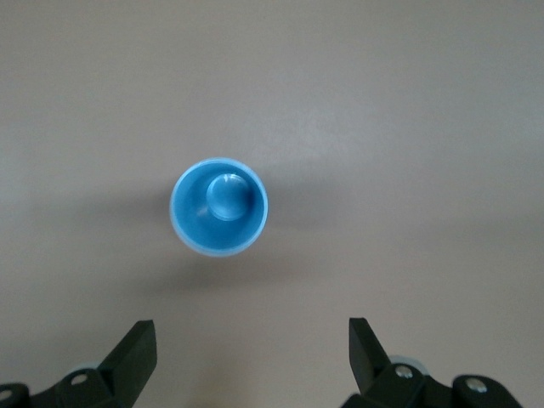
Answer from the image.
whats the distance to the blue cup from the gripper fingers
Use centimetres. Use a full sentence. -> The gap between the jaw tips and the blue cup is about 23.5cm.
